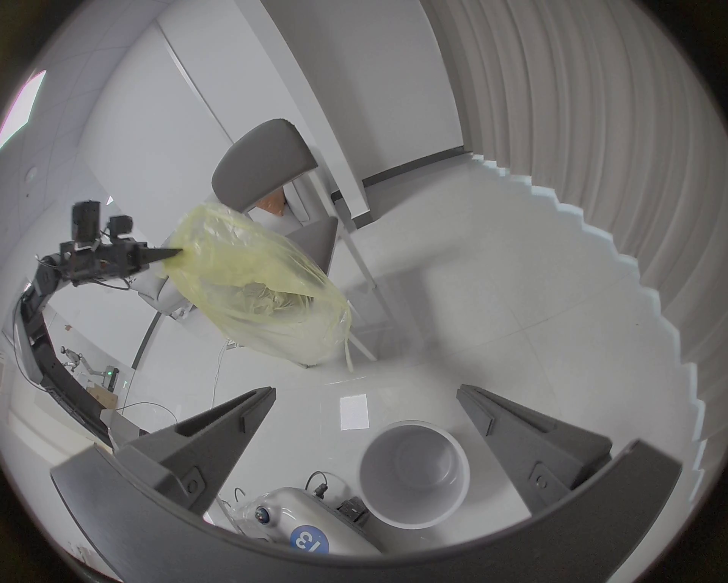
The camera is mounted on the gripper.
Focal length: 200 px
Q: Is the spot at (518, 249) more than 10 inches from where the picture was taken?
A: Yes
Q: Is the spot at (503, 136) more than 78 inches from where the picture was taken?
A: No
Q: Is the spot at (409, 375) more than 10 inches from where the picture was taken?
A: Yes
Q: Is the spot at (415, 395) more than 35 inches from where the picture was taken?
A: No
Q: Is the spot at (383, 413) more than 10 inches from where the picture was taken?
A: Yes
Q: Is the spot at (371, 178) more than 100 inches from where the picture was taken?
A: No
